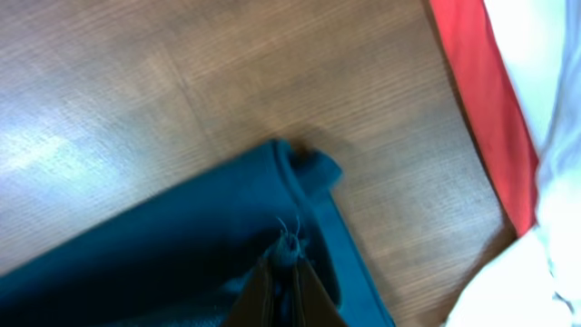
Depth estimate for the spot at pixel [473, 204], please. Answer: 20.4 cm
The spot at pixel [466, 125] — depth? Answer: 18.9 cm
How far from the camera would you say the spot at pixel [24, 229] is? Answer: 20.0 cm
Say which is more distant from the camera: the spot at pixel [160, 66] or the spot at pixel [378, 248]. Answer: The spot at pixel [378, 248]
The spot at pixel [244, 94] — depth? Answer: 18.1 cm
Quick one: depth of the spot at pixel [471, 65]? Answer: 17.6 cm
